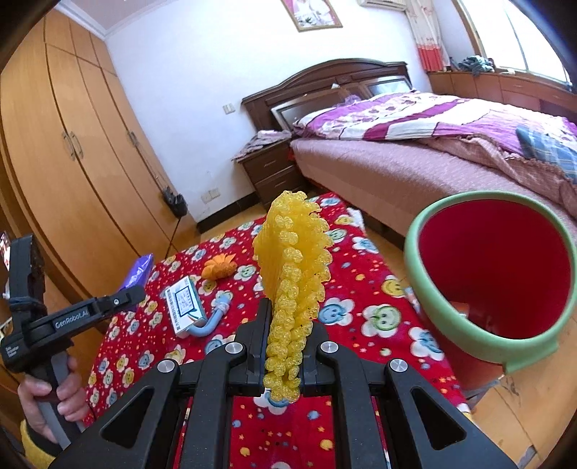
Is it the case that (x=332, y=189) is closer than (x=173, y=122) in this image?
Yes

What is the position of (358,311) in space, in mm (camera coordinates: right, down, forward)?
(74, 64, 205)

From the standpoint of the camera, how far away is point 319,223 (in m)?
0.088

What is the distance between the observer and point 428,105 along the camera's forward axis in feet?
3.865

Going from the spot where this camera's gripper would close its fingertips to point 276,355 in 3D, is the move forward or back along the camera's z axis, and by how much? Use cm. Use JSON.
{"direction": "back", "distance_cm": 5.6}

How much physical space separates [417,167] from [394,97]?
1.545 metres

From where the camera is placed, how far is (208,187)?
1933 millimetres

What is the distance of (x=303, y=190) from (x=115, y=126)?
1.556m

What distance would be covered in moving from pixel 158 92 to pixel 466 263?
2265 mm

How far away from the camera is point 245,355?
0.242 feet

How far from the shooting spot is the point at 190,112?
1.572 m

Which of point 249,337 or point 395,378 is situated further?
point 249,337

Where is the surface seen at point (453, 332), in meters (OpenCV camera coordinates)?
(0.139, 0.070, 0.133)

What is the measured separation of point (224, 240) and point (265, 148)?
1.371 m

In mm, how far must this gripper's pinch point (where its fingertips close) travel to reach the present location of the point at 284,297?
53

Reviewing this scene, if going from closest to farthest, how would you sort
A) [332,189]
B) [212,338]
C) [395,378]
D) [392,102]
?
[395,378] < [212,338] < [332,189] < [392,102]

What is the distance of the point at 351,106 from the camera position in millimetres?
1526

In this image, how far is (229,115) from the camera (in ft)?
5.547

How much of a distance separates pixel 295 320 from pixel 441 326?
151mm

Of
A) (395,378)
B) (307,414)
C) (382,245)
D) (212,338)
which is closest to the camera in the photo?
(395,378)

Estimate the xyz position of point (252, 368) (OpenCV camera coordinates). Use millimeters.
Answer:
(-11, 42, 69)

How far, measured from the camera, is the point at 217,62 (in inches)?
55.63

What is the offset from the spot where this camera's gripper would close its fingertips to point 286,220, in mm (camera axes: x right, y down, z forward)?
(0, -47, -39)

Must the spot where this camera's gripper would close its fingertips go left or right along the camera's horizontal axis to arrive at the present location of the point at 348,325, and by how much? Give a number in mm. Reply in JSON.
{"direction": "right", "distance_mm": 61}

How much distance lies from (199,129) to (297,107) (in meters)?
0.884

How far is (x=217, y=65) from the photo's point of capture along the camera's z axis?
1.427 m

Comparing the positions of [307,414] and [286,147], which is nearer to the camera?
[307,414]
